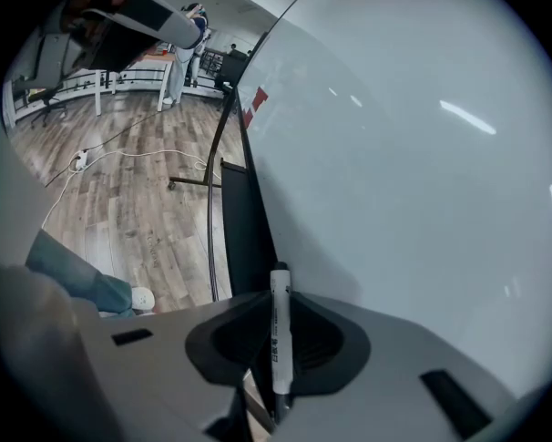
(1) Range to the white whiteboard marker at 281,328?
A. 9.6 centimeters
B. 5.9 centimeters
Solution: A. 9.6 centimeters
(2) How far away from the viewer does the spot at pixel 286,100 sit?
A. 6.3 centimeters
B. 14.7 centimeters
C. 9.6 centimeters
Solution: B. 14.7 centimeters
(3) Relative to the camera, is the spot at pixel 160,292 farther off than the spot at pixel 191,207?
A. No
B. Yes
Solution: A. No
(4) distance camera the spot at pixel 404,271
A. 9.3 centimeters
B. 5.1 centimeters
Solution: B. 5.1 centimeters
